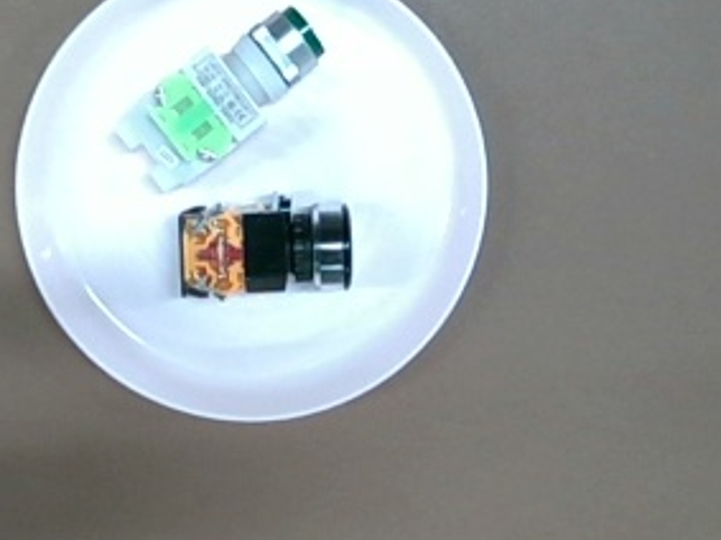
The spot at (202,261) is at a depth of 0.374 m.
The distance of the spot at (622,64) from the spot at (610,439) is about 0.156 m.
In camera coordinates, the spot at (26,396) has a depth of 0.400 m.
